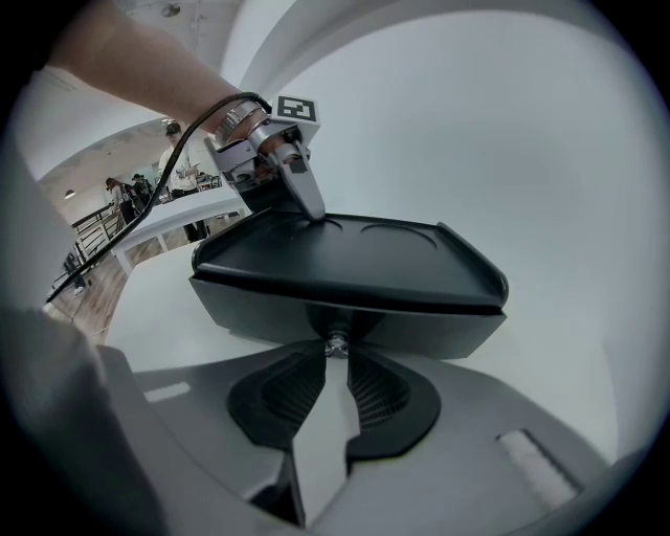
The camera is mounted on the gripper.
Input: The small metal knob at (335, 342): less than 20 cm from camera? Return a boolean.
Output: true
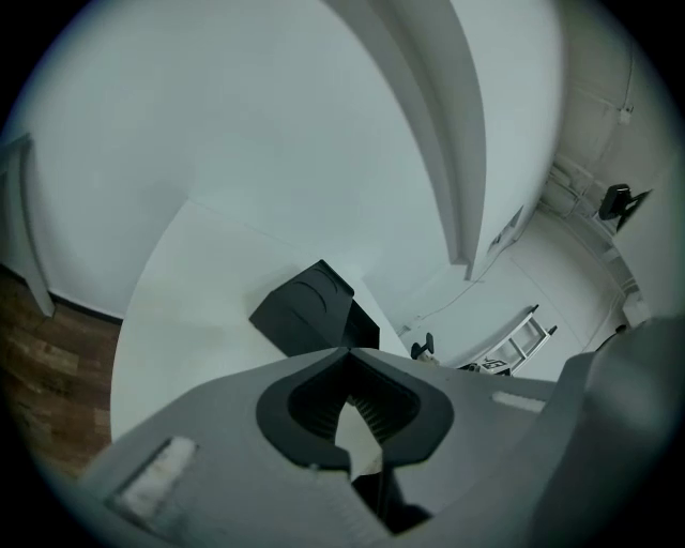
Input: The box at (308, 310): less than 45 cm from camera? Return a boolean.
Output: true
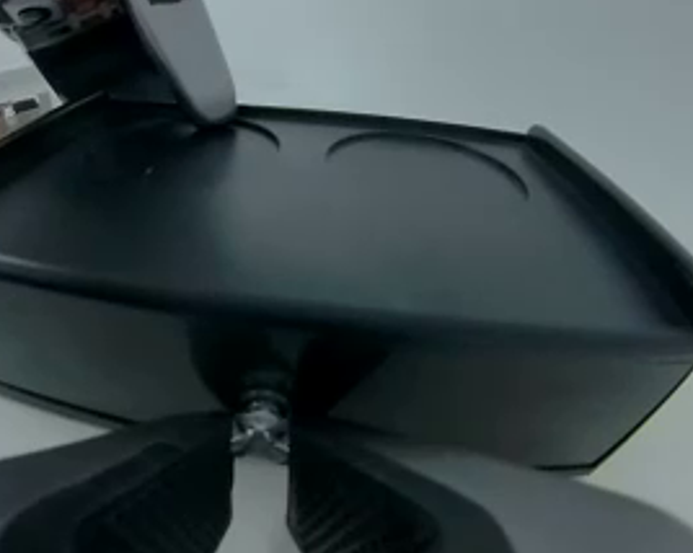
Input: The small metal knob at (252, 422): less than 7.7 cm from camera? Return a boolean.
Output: false
